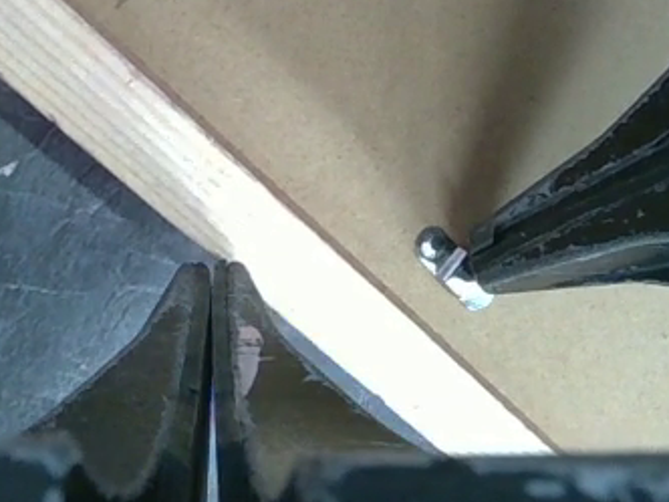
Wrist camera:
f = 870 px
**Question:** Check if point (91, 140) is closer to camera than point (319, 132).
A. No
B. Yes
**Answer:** B

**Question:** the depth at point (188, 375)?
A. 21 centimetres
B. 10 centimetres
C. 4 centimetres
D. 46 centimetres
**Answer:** B

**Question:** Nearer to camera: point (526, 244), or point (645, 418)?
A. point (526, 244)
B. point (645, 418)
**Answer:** A

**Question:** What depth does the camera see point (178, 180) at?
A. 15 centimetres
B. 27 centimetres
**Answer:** A

